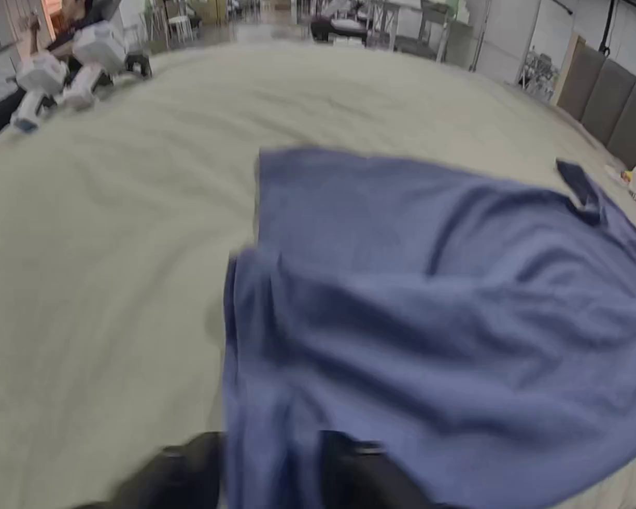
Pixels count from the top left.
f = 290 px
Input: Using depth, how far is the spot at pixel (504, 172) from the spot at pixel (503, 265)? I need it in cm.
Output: 18.2 cm
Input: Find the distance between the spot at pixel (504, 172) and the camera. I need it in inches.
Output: 12.8 in
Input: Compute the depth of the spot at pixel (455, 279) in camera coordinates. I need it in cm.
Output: 19.7 cm
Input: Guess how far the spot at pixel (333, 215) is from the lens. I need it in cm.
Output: 22.3 cm
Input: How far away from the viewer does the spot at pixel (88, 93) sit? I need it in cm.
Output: 42.0 cm
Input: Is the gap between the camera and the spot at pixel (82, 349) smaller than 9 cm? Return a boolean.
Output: false
